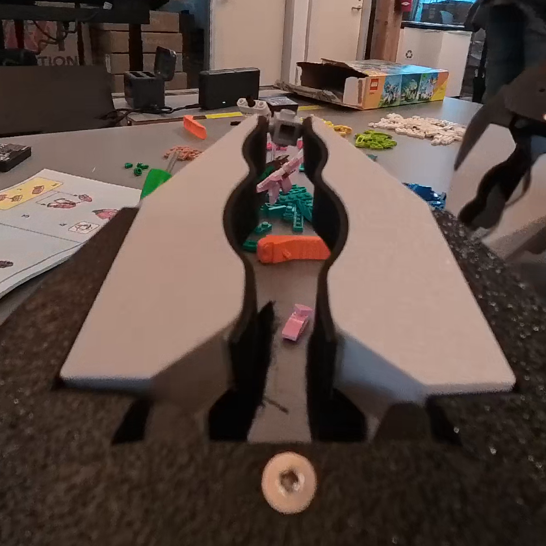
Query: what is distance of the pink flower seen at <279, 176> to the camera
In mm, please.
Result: Approx. 328 mm.
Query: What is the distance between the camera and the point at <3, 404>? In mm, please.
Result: Approx. 67 mm.
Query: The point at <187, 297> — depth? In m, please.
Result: Approx. 0.079 m.
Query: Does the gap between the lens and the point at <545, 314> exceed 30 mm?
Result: Yep.
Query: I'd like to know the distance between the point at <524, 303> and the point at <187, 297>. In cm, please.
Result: Approx. 5.6 cm.
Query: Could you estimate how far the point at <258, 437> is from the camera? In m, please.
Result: Approx. 0.201 m.
